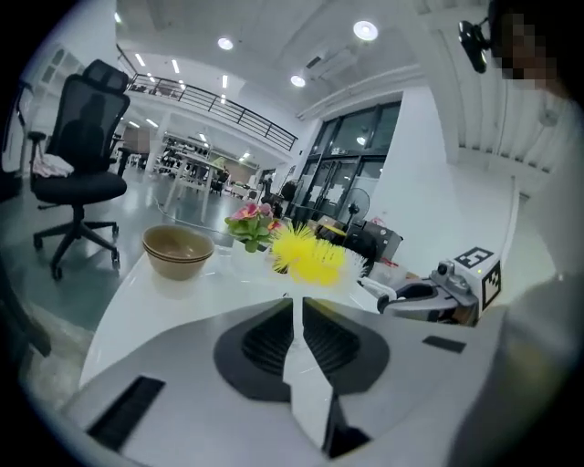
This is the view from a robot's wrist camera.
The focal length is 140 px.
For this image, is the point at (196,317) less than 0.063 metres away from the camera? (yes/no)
No
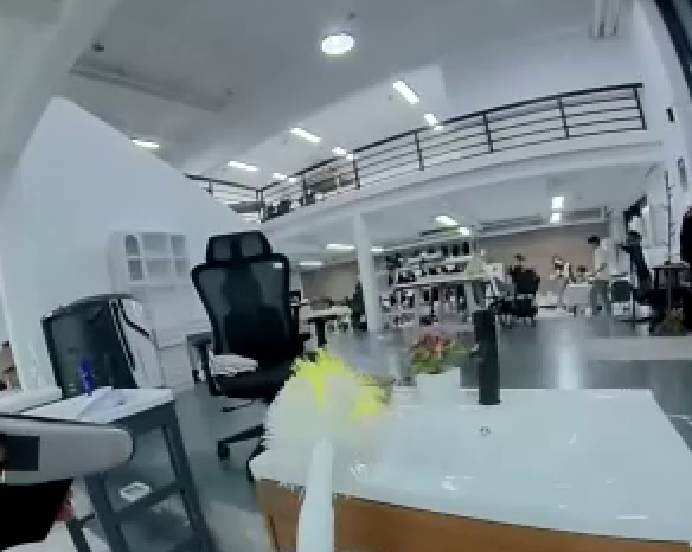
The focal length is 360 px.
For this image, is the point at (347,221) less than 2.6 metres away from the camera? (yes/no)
No
